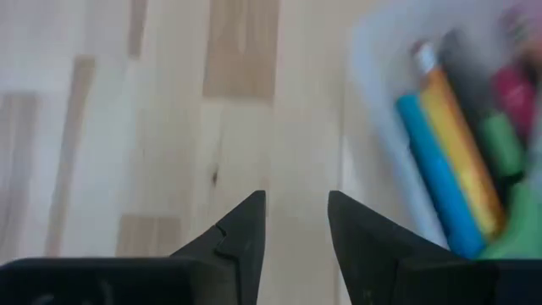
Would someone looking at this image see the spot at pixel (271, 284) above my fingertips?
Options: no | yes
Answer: no
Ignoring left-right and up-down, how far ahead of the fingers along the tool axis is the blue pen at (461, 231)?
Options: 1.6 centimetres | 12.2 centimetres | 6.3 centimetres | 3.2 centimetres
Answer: 3.2 centimetres
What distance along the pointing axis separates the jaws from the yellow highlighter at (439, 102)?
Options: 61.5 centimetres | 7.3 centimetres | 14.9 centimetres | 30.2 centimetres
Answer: 7.3 centimetres
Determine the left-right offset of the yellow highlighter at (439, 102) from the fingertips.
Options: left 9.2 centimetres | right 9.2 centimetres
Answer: right 9.2 centimetres
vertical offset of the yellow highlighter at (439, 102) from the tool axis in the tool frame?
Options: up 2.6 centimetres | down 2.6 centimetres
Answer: up 2.6 centimetres
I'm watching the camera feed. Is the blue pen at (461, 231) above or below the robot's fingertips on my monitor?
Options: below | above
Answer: below
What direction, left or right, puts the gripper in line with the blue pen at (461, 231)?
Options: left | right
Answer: right
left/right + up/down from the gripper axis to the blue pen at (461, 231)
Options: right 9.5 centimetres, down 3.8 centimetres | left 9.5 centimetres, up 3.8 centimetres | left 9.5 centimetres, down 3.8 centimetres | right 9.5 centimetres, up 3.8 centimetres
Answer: right 9.5 centimetres, down 3.8 centimetres
